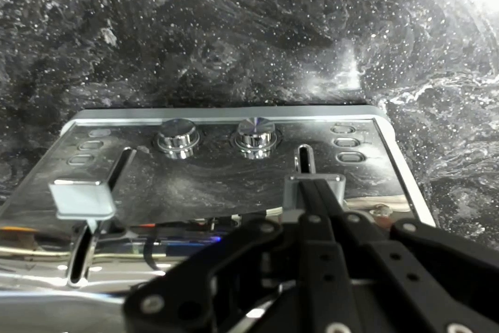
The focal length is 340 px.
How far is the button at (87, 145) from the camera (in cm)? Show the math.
Physical size ≈ 1.7 cm
Opposite edges: (79, 146), (103, 144)
Apparent size = √((103 − 79)² + (146 − 144)²) = 24 px
Distance from the camera = focal length × physical size ÷ apparent size = 340 × 1.7 ÷ 24 = 24.1 cm
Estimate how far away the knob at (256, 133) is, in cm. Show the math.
Physical size ≈ 2.6 cm
Opposite edges: (237, 133), (275, 133)
Apparent size = 275 − 237 = 38 px
Distance from the camera = focal length × physical size ÷ apparent size = 340 × 2.6 ÷ 38 = 23.3 cm
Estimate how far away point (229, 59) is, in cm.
26.5
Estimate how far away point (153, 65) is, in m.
0.270
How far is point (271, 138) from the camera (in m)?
0.236
